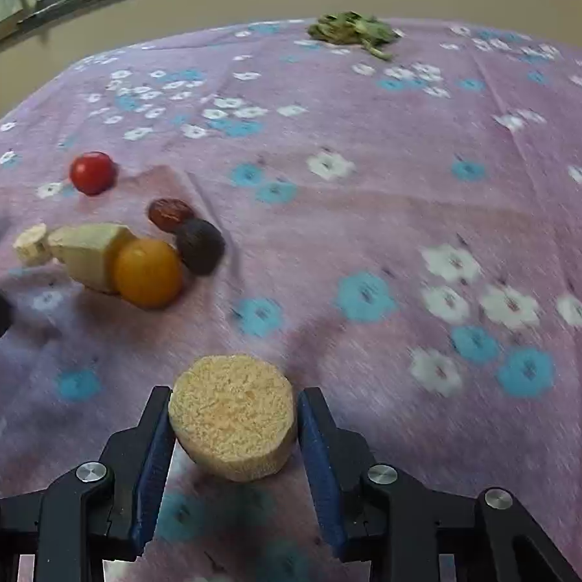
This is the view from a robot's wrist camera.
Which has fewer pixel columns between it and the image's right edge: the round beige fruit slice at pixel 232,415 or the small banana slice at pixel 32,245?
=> the round beige fruit slice
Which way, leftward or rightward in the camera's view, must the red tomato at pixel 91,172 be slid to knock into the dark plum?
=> rightward
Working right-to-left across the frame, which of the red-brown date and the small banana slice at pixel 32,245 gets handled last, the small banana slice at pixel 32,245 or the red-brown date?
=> the small banana slice
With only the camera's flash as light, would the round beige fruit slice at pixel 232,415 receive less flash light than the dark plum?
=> no
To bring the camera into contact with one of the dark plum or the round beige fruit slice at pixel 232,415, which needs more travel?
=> the dark plum
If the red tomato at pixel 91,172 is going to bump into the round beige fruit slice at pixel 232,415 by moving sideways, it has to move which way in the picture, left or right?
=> right
